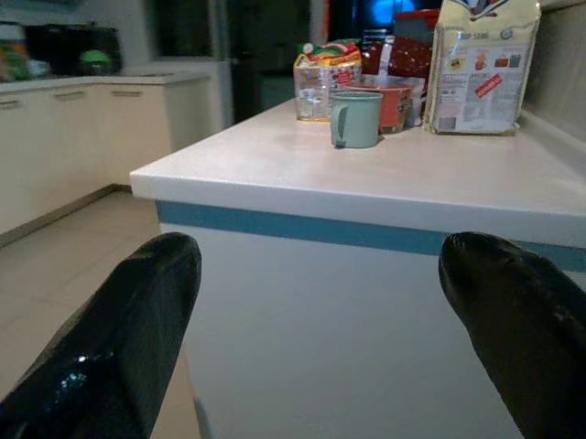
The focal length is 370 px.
> How wide should I open the fingers to get around the green mug? Give it in cm. Number only.
7.6
> From where this photo was taken, how far away is the green mug? Give it in cm. Number only.
55.7
> So how far away from us is the packet in this picture? Give it in cm. Number only.
60.0
